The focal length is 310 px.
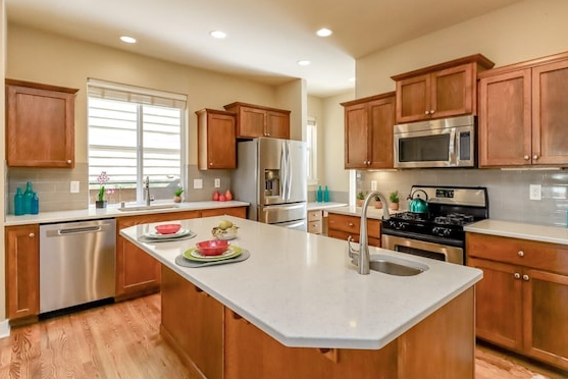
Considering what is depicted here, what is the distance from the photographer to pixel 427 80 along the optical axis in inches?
109

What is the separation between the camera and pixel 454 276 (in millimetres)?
1268

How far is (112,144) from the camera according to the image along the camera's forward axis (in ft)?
12.6

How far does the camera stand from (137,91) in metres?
3.90

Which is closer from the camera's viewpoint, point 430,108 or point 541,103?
point 541,103

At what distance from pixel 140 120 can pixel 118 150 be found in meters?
0.46

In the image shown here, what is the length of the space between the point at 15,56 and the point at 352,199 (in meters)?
4.60

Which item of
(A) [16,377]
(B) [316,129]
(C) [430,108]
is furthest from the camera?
(B) [316,129]

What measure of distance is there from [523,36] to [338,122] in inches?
128

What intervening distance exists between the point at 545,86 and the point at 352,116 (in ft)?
5.91

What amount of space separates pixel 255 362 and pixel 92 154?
10.8 ft

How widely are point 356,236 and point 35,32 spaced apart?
12.8ft

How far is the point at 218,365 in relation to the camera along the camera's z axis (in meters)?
1.75

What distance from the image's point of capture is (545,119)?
2.16 m

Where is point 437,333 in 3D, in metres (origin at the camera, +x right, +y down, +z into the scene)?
(0.57, 0.53, 1.14)

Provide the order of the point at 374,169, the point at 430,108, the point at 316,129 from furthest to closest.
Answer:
the point at 316,129 > the point at 374,169 > the point at 430,108

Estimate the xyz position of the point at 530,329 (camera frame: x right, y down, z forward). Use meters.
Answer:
(1.66, 0.94, 2.06)

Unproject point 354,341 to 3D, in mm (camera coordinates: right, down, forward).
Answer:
(184, 395, 815)

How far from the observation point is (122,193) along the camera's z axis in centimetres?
395

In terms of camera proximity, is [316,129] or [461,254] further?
[316,129]

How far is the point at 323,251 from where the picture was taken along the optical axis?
1.71 metres

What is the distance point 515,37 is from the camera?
256 cm
